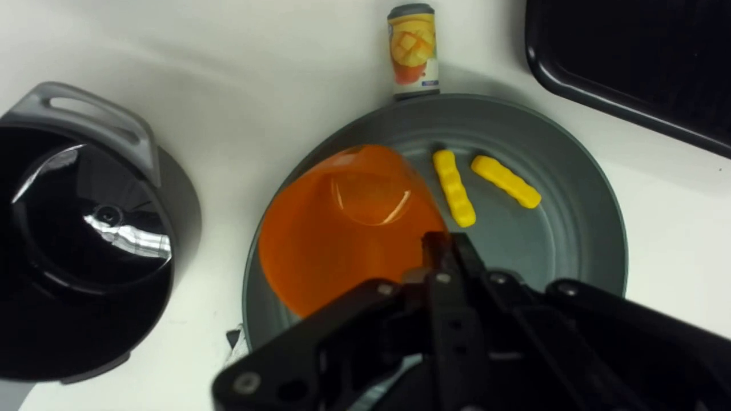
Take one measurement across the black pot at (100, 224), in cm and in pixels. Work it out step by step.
Actual size ≈ 12.5 cm
Opposite edges: (100, 98), (100, 373)
Apparent size = 373 - 98 = 275 px
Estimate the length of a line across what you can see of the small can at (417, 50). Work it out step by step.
Actual size ≈ 2.8 cm
Opposite edges: (390, 52), (436, 49)
Apparent size = √((436 - 390)² + (52 - 49)²) = 46 px
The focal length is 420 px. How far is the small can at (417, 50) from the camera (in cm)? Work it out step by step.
Depth = focal length · actual size / apparent size = 420 · 2.8 / 46 = 25.6 cm
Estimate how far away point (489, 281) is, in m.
0.126
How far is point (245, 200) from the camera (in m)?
0.261
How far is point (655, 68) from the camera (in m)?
0.279
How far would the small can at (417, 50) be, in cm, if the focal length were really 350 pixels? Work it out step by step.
Depth = focal length · actual size / apparent size = 350 · 2.8 / 46 = 21.3 cm
